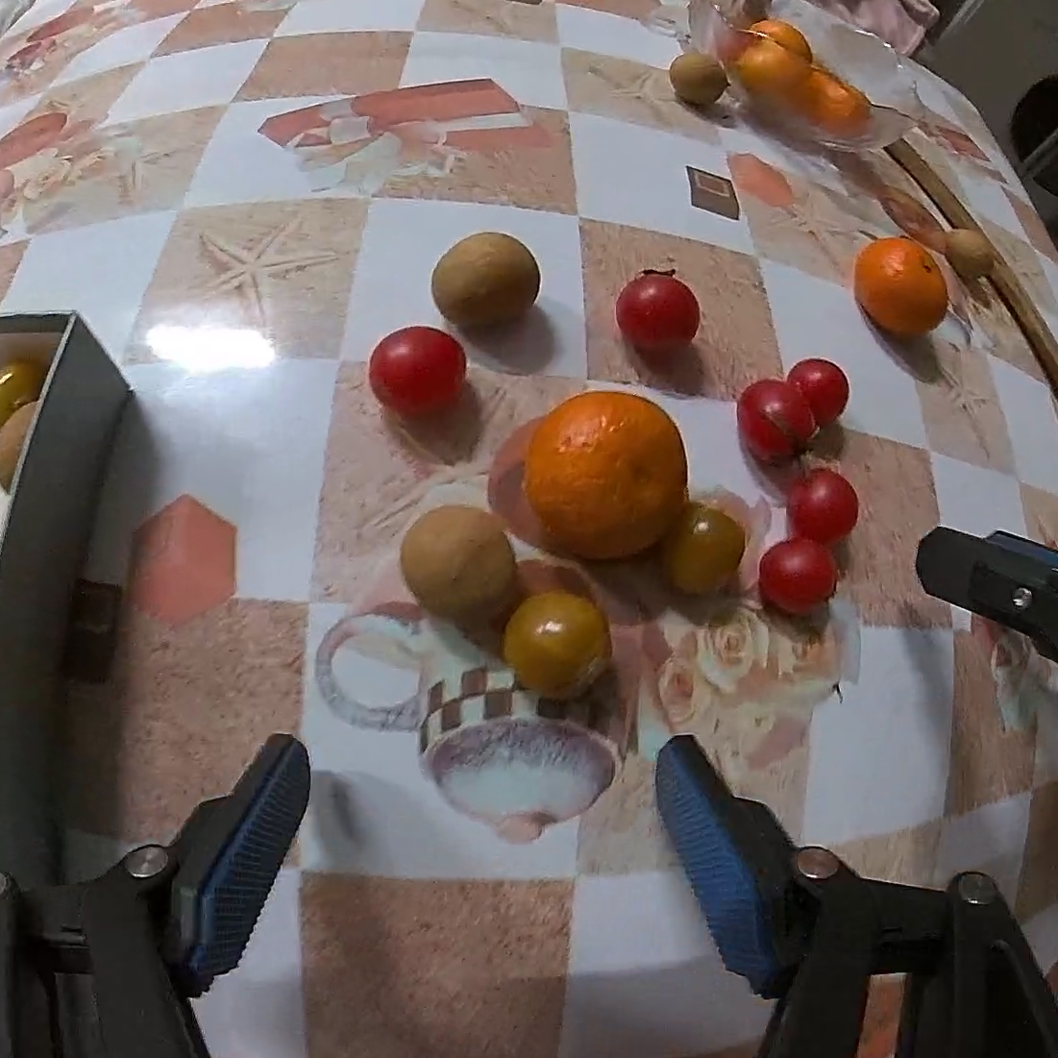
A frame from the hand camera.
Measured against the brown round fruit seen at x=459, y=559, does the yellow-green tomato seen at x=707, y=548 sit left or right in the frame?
right
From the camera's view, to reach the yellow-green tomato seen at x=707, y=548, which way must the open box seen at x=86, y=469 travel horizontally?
right
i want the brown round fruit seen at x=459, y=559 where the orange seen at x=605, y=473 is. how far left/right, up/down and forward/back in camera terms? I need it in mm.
right 29 millimeters, up 17 millimeters, back 5 millimeters
